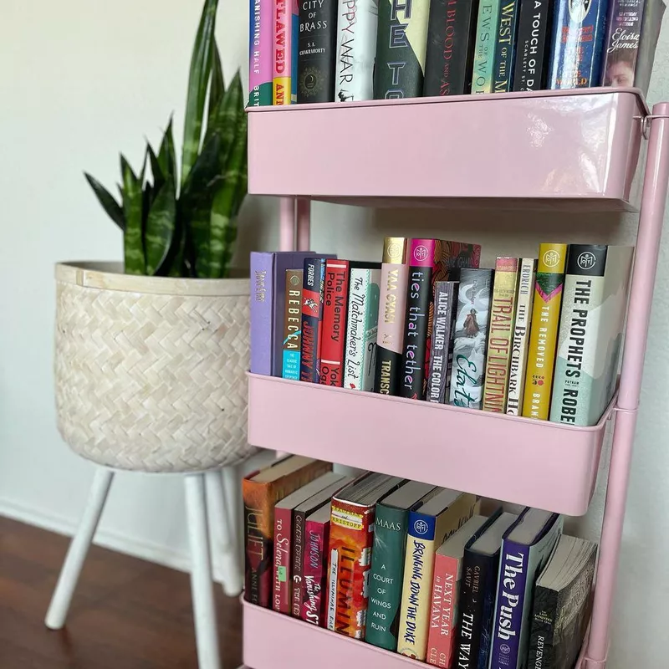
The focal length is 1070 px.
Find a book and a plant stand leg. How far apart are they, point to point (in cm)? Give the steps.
Book: at (590, 331), depth ≈ 121.4 cm
Plant stand leg: at (78, 550), depth ≈ 181.5 cm
Offset across the image ≈ 81.7 cm
Depth offset = 181.5 − 121.4 = 60.1 cm
Straight-line distance = √(offset across the image² + depth offset²) = √(81.7² + 60.1²) = 101.4 cm
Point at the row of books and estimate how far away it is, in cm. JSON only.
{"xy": [448, 324], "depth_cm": 129.8}
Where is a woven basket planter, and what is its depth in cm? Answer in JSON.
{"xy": [152, 368], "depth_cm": 158.6}
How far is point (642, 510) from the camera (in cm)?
159.8
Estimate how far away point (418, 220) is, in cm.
170.5
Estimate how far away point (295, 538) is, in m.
1.48
